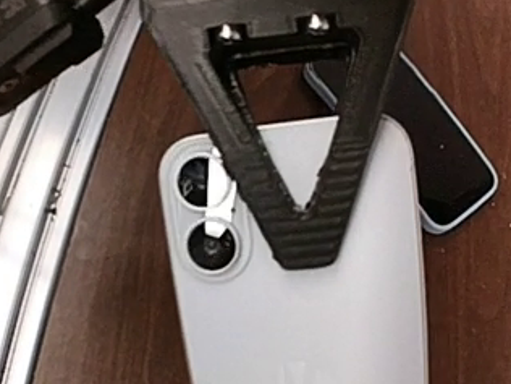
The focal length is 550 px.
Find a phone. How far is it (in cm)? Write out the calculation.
Position in the image: (309, 375)
Opposite edges: (187, 355), (425, 334)
Size in the image = sqrt((425 - 187)^2 + (355 - 334)^2) = 239 px
Physical size: about 6.9 cm
Depth = focal length * physical size / size in the image = 550 * 6.9 / 239 = 15.9 cm
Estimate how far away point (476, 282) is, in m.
0.346
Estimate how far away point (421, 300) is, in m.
0.150
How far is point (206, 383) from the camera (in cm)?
15.8
